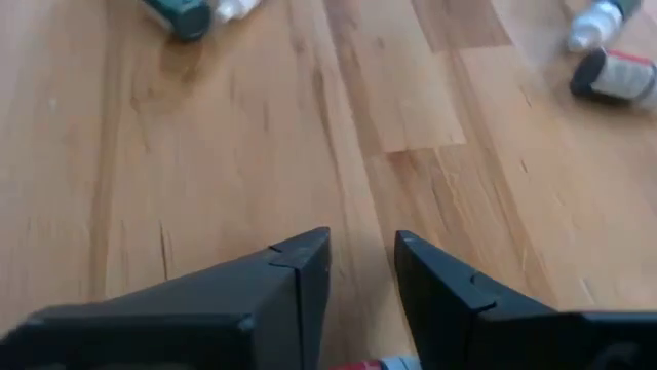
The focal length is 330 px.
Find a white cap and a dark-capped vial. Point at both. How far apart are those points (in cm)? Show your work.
White cap: at (596, 25), depth: about 14.3 cm
Dark-capped vial: at (614, 75), depth: about 13.5 cm
Difference in the image plane: about 2.5 cm
Depth difference = 14.3 - 13.5 = 0.8 cm
Straight-line distance = sqrt(difference in the image plane^2 + depth difference^2) = sqrt(2.5^2 + 0.8^2) = 2.6 cm
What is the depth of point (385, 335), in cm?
10.3
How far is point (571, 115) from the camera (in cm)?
14.0
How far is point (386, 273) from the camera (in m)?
0.11
